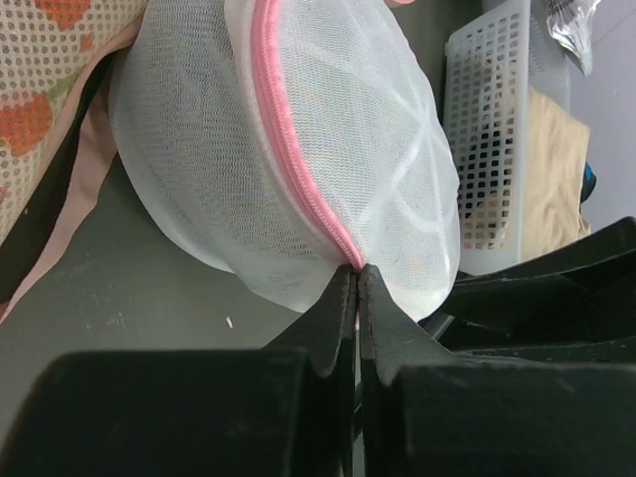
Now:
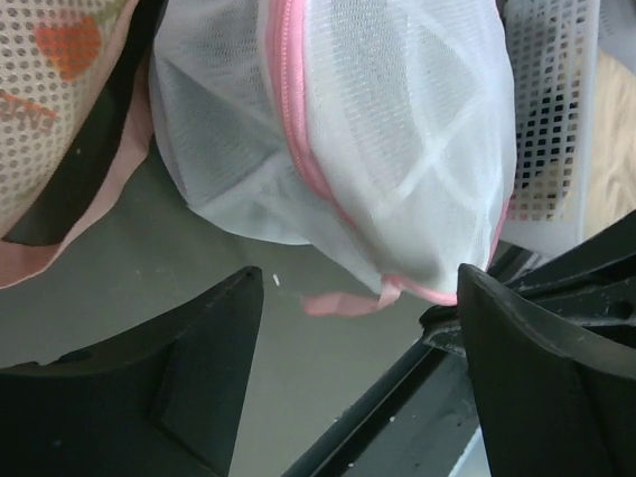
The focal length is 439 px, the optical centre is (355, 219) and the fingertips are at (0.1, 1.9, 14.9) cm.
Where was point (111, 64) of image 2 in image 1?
[62, 135]
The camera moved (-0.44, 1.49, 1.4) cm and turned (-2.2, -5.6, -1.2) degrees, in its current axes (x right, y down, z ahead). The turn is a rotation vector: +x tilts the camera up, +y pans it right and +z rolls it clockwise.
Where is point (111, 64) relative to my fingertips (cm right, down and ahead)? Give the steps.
In image 1: (62, 135)
Lens distortion: small
With the camera's turn undone = (62, 135) rotated by (2.2, 5.6, 1.2) degrees = (120, 117)
Disparity in y = 117 - 64 = 53 px
Pixels from centre = 117 - 219 = -102 px
Depth = (focal length * move down - pixels from centre * move ahead) / disparity = (439 * 1.49 - (-102) * 1.4) / 53 = (654.11 - (-142.8)) / 53 = 796.91 / 53 = 15.0 cm
Right of the camera = (x - centre x) * depth / focal length = (111 - 355) * 15.0 / 439 = -8.3 cm
Down from the camera = (y - centre y) * depth / focal length = (64 - 219) * 15.0 / 439 = -5.3 cm
From the fingertips = (right, down, depth) - fingertips = (-8.3, -5.3, 15.0) - (0.1, 1.9, 14.9) = (-8.4, -7.2, 0.1) cm
Between the fingers? no
